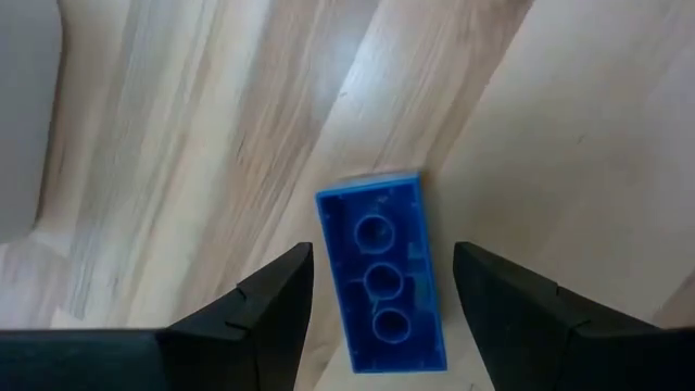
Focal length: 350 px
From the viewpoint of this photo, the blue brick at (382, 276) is 12 cm away.
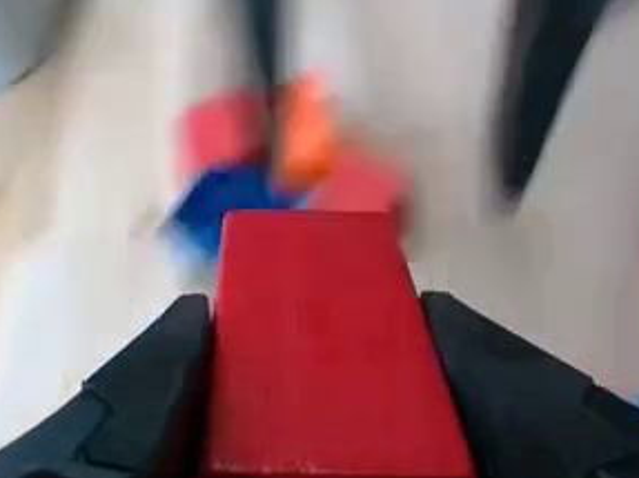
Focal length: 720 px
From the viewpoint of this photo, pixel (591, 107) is 29 cm away.
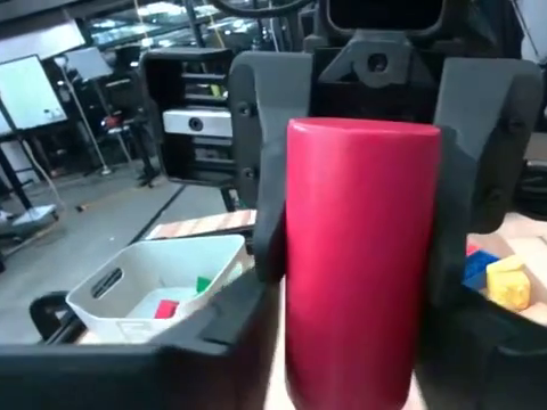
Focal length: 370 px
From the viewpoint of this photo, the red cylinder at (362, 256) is 7 cm away.
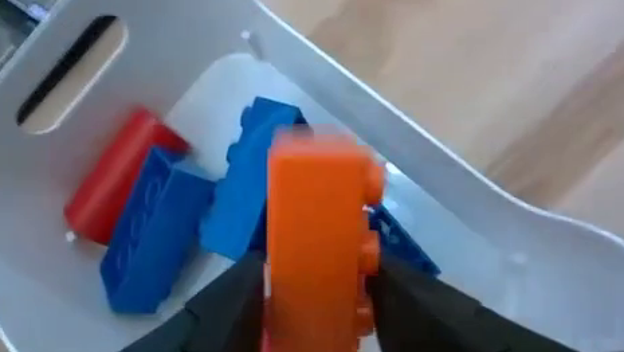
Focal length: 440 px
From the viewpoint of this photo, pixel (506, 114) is 19 cm away.
